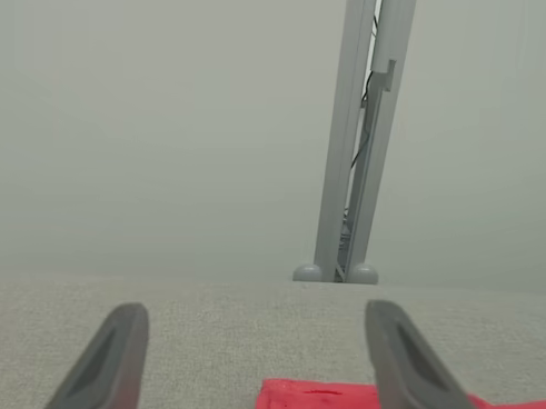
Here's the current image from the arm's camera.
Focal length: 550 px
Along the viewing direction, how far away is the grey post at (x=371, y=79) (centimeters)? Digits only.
65.5
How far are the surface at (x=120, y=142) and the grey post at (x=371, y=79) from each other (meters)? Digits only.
0.303
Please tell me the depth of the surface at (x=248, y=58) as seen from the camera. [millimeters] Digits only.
632
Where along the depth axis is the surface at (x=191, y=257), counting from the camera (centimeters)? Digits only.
72.1
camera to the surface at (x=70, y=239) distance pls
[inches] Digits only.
28.0
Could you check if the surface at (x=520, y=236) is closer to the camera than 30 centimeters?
nope
